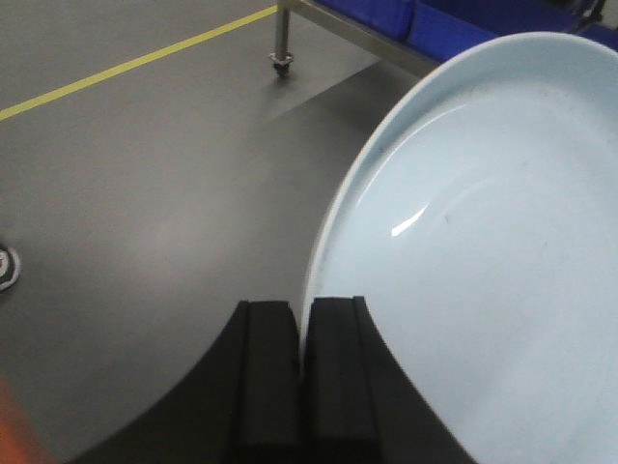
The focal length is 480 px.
Calculate the distance from the surface at column 98, row 39 to the surface at column 78, row 414. No need to be exact. 194 cm
Calculate the distance from the surface at column 488, row 333 to the surface at column 320, row 120. No need to be exact. 196 cm
Calculate the distance from the surface at column 375, row 436 to the surface at column 162, row 341. No need to be exact. 121 cm
How far does the surface at column 162, row 341 lie from the point of view of this shot? No need to be exact. 119 cm
Compute the depth of the surface at column 98, row 39 in camera coordinates. No need to be exact. 239 cm
What's the distance to the surface at column 245, row 127 from the camera position? No need to be exact. 200 cm
